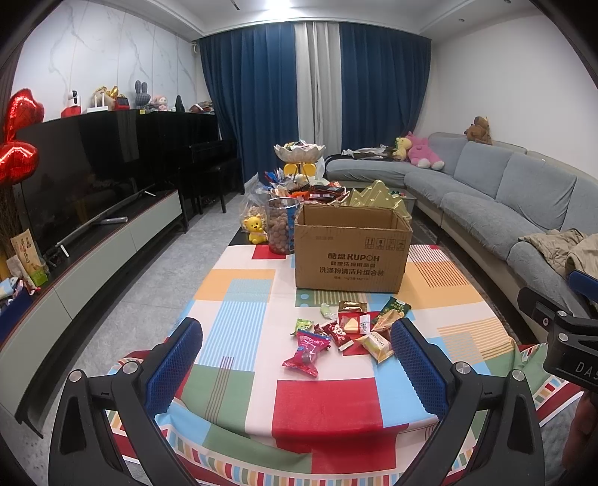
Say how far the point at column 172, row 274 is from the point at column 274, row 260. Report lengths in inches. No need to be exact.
~39 in

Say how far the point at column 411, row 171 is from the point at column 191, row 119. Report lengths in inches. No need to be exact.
~90 in

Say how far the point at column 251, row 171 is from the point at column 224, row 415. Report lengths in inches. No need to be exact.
~112 in

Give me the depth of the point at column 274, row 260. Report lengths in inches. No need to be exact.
~25 in

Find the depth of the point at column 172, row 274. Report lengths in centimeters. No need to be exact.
~130 cm

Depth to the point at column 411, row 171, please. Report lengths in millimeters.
~1874 mm

